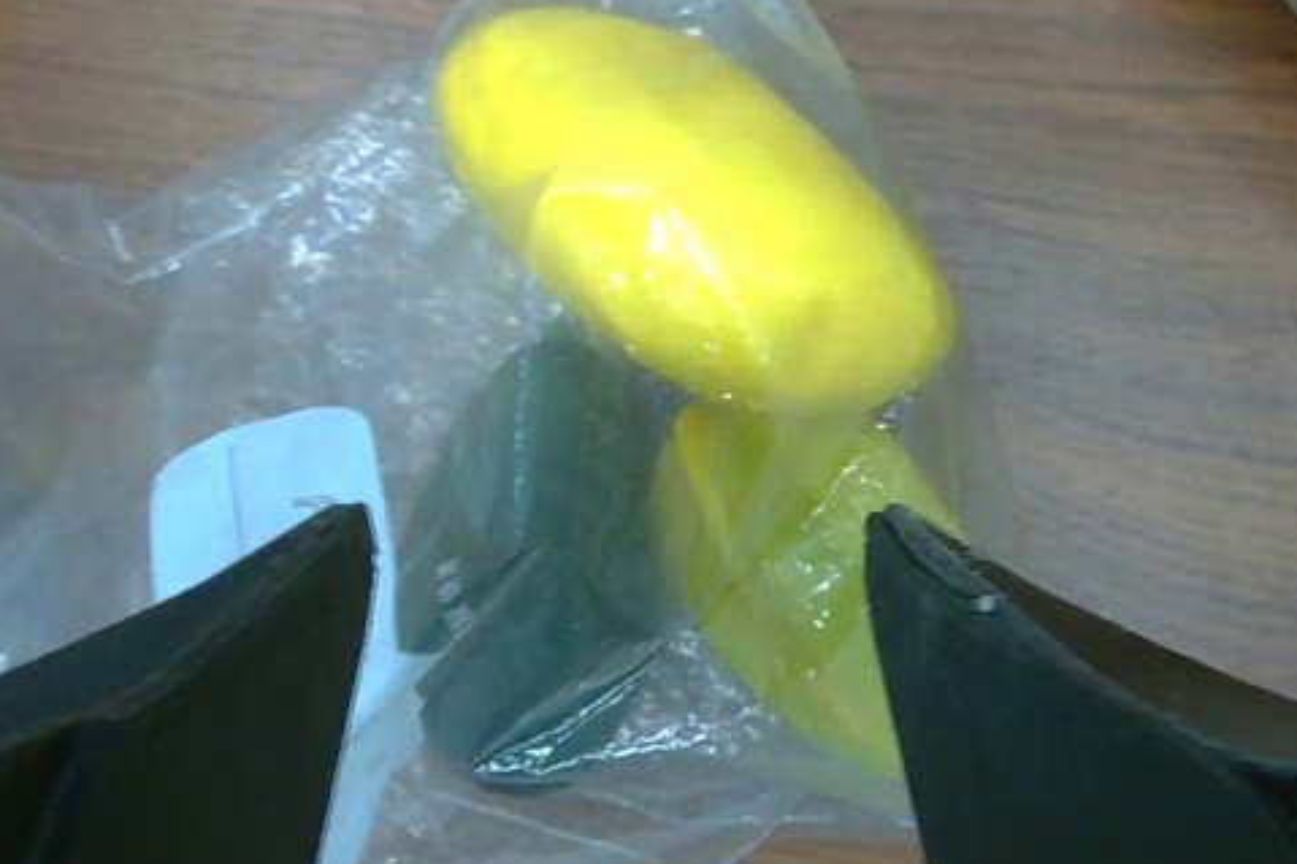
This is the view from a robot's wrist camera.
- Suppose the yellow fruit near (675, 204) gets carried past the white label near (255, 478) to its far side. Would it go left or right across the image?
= left
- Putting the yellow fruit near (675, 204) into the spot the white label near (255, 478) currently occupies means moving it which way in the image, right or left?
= left
